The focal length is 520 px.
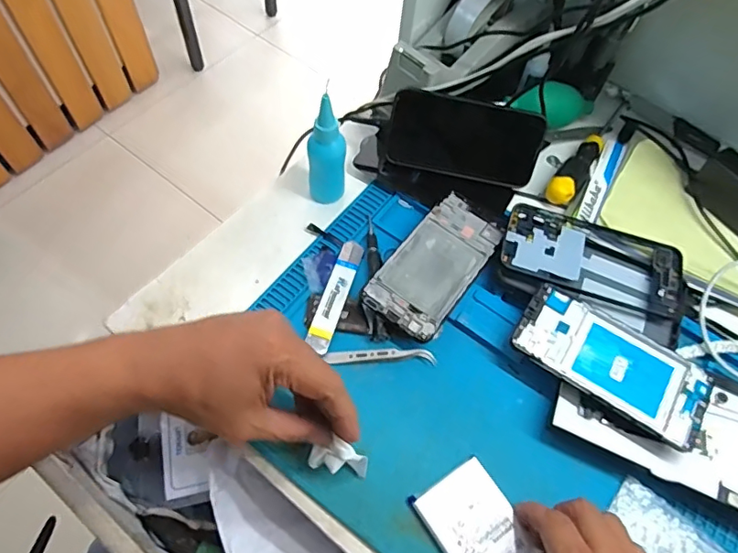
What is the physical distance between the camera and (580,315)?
44.9 cm

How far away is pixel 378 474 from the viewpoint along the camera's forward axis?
0.402 meters

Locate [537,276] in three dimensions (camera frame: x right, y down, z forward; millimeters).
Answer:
(153, 0, 471)

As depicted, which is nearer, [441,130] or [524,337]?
[524,337]

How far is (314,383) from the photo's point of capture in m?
0.334

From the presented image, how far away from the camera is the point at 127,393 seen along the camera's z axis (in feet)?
1.067

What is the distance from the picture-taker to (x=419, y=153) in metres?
1.110

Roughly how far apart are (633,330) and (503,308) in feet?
0.361

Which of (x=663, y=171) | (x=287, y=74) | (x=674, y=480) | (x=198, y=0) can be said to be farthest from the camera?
(x=287, y=74)

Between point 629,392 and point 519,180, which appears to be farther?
point 519,180

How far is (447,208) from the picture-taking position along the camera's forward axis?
51.1 centimetres

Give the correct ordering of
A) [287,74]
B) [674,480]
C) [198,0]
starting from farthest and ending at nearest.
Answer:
[287,74] → [198,0] → [674,480]

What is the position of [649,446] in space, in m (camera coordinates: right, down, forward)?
(0.225, 0.136, 0.416)

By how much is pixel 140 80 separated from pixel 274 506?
4.911ft

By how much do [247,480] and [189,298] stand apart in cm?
16.8

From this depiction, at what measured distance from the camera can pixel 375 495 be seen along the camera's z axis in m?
0.397

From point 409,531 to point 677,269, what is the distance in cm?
33.2

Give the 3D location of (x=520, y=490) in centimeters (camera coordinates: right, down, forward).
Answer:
(11.7, 16.5, 40.2)

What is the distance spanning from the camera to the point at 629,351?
438mm

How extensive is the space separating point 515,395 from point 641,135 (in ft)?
1.136

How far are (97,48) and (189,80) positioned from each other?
27.4 centimetres

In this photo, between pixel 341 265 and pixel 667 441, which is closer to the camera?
pixel 667 441

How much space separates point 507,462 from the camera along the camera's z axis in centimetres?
41.2
